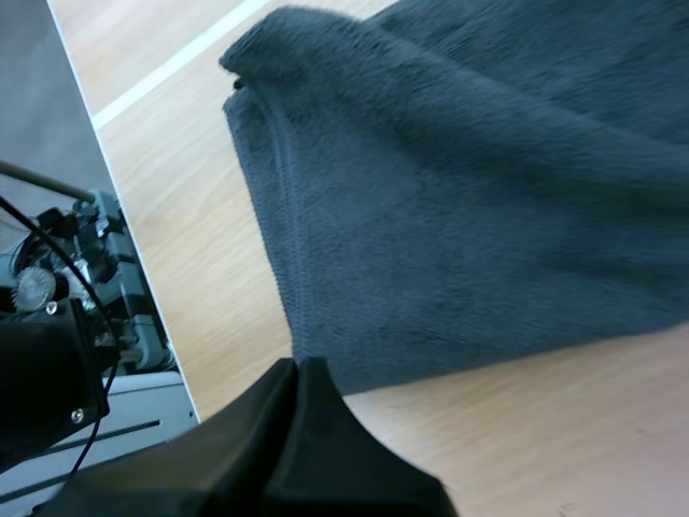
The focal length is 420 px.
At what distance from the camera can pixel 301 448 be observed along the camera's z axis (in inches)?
2.55

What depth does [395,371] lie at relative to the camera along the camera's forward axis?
0.197m

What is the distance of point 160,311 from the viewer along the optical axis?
0.249m

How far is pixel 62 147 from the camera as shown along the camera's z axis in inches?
51.48

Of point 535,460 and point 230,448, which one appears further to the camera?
point 535,460

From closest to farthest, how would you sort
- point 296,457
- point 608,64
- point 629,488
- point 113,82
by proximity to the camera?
1. point 296,457
2. point 629,488
3. point 608,64
4. point 113,82

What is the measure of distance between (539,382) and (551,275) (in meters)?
0.049

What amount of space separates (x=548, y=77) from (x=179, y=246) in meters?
0.222

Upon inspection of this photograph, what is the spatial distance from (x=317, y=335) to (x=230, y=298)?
0.202 ft

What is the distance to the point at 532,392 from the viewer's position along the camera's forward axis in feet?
0.615

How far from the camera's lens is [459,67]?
0.211 m

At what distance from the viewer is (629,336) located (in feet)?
0.592

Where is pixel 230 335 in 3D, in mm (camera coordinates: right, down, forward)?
(-65, 41, 233)

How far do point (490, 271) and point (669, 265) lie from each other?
2.84 inches

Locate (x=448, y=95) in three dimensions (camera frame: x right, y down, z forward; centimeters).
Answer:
(4.9, -8.1, 20.0)

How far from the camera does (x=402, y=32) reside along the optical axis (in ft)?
0.747

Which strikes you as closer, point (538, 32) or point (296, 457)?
point (296, 457)

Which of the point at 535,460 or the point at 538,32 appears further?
the point at 538,32

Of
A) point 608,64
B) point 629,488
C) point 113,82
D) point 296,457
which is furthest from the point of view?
point 113,82

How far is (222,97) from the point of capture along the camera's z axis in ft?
0.867

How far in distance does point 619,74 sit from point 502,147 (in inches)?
2.64

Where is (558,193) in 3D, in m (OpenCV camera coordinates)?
(0.096, -0.032, 0.189)

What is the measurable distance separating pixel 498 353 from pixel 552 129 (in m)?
0.104
